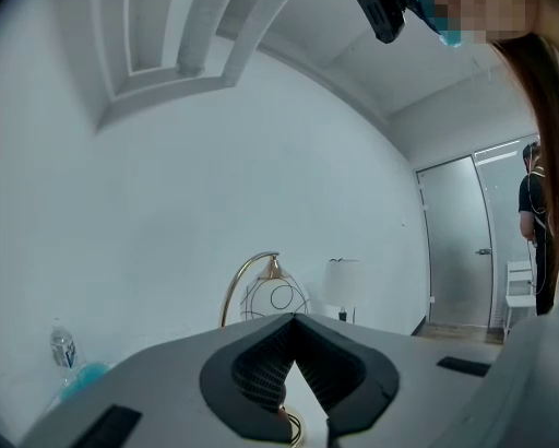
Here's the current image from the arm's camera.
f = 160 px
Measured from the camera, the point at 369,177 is 1198 mm away.
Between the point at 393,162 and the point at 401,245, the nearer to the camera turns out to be the point at 401,245.
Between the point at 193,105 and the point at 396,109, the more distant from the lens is the point at 396,109.
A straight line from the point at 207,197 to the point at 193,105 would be 431 mm long.
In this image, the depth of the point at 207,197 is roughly 586 mm.
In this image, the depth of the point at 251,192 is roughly 677 mm.
